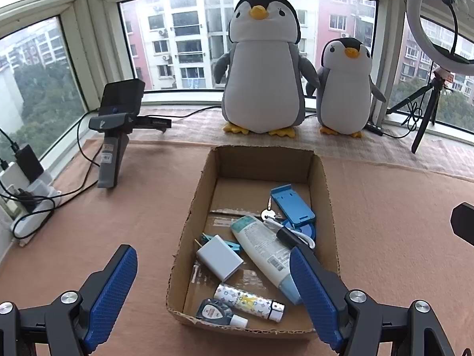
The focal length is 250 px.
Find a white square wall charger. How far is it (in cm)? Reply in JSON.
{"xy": [219, 257], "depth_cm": 27.8}
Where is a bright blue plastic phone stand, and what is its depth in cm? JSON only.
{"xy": [292, 205], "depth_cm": 33.3}
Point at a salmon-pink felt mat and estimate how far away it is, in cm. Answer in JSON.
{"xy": [397, 204], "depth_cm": 34.0}
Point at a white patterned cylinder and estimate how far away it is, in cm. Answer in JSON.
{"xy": [249, 300], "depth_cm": 24.5}
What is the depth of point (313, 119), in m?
0.559
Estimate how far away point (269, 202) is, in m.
0.356
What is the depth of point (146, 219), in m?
0.373
